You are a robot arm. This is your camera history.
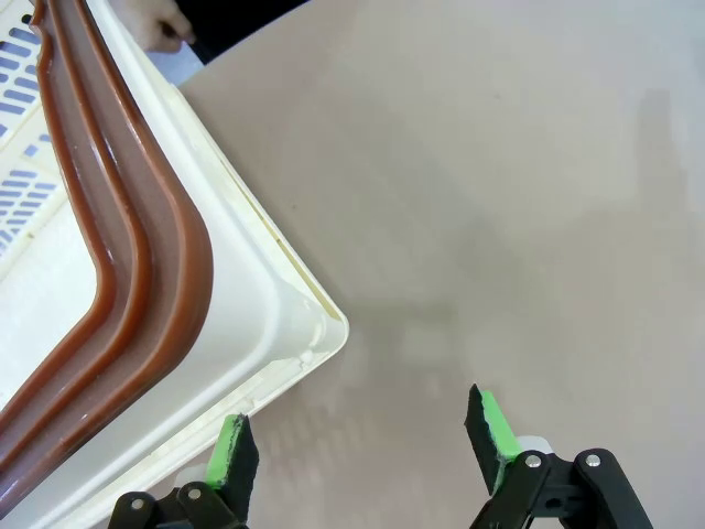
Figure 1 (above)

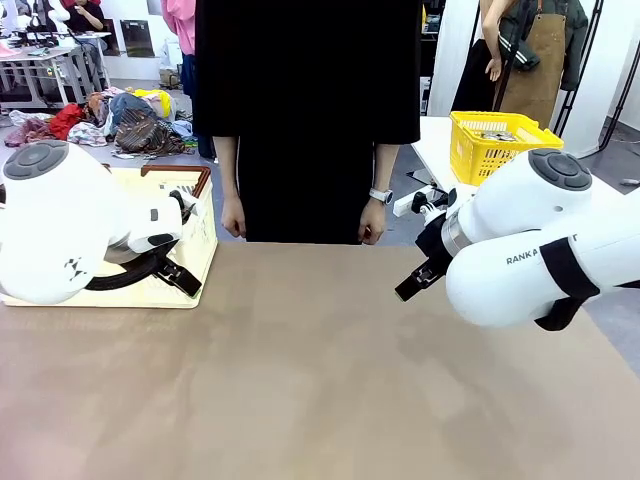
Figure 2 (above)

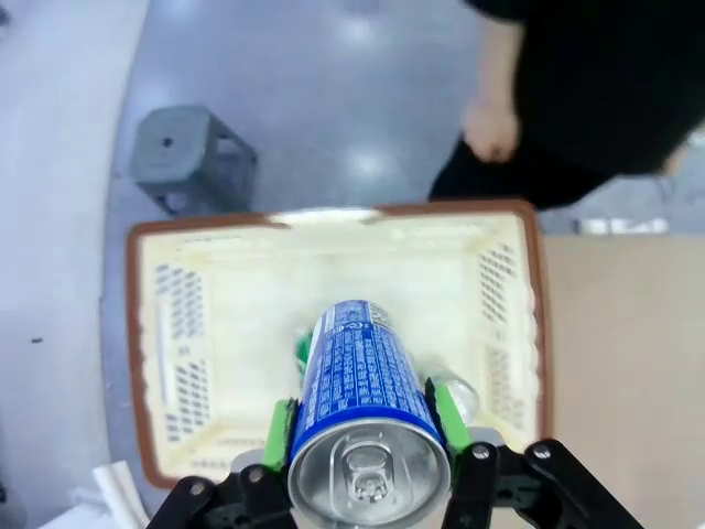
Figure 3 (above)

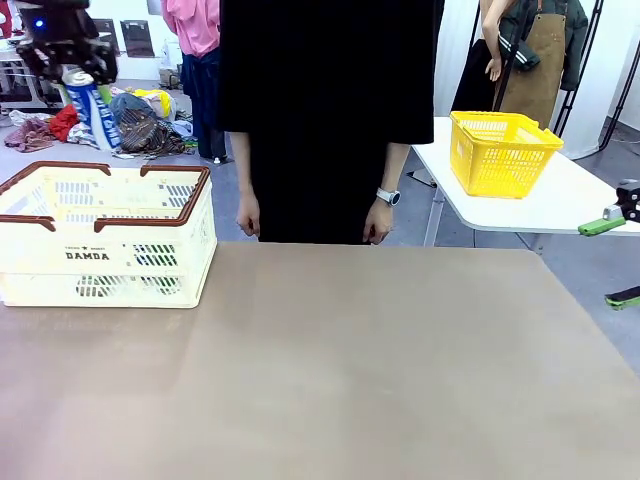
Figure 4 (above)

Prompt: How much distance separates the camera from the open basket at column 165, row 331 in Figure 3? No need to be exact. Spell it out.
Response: Three hundred ninety-four millimetres.

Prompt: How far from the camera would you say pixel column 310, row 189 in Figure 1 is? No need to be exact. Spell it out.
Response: Two hundred sixty-four millimetres.

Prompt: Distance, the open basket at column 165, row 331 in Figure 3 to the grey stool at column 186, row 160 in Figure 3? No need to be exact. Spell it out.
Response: Eight hundred seventy-four millimetres.

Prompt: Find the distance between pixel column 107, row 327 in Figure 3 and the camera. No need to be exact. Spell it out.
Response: One thousand four hundred eighty-four millimetres.

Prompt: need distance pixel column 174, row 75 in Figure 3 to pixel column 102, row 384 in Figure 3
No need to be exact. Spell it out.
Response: One thousand four hundred twenty-three millimetres.

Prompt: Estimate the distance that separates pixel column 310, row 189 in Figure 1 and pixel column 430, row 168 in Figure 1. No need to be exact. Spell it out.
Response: Eighty-one millimetres.

